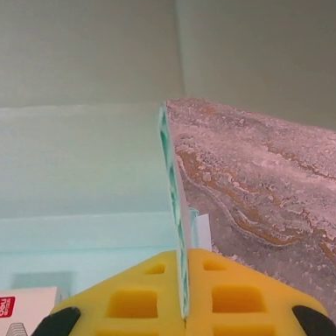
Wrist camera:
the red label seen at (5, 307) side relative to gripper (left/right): Left.
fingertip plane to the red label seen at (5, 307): 0.038 m.
